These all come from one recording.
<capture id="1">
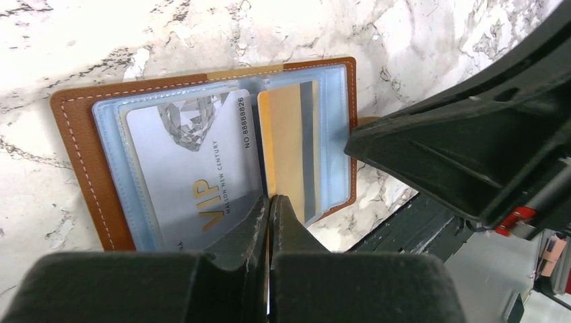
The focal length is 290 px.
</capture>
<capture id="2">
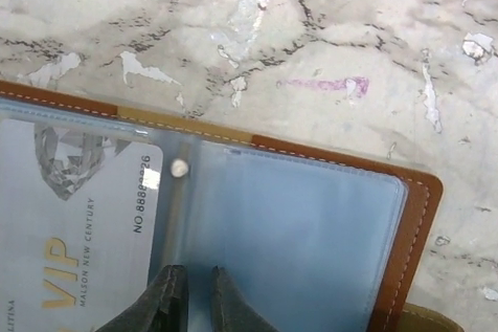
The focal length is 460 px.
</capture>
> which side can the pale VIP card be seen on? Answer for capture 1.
Left
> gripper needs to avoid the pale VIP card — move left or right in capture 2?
Right
